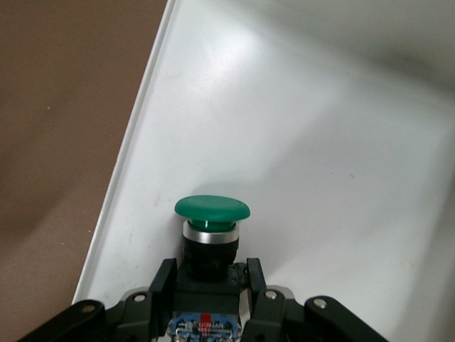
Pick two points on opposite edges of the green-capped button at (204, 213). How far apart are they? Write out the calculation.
Actual size ~ 3.6 cm
Endpoints: (179, 213), (249, 213)
Size in pixels = 249 - 179 = 70 px
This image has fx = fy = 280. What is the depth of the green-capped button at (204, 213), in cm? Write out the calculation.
Depth = focal length * actual size / size in pixels = 280 * 3.6 / 70 = 14.4 cm
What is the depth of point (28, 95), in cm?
21.4
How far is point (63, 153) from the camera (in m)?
0.22
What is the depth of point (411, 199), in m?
0.18
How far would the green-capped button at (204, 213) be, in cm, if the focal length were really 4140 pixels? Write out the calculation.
Depth = focal length * actual size / size in pixels = 4140 * 3.6 / 70 = 212.9 cm
